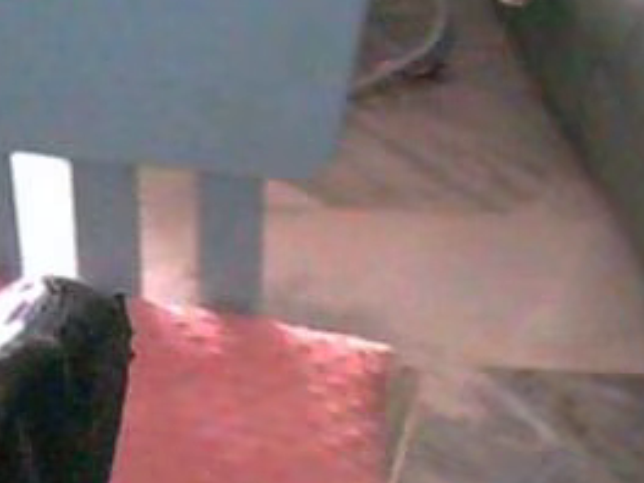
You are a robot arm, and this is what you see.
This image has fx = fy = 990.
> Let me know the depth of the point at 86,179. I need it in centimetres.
I'd estimate 68.1 cm.
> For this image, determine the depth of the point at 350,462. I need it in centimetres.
Maybe 59.6 cm.
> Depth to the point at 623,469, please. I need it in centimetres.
I'd estimate 100.5 cm.
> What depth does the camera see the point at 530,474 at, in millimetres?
The camera is 1003 mm from the point at 530,474.
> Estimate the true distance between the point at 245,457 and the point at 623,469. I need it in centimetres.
Straight line: 56.2 cm.
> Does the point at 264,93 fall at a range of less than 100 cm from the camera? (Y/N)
Y.
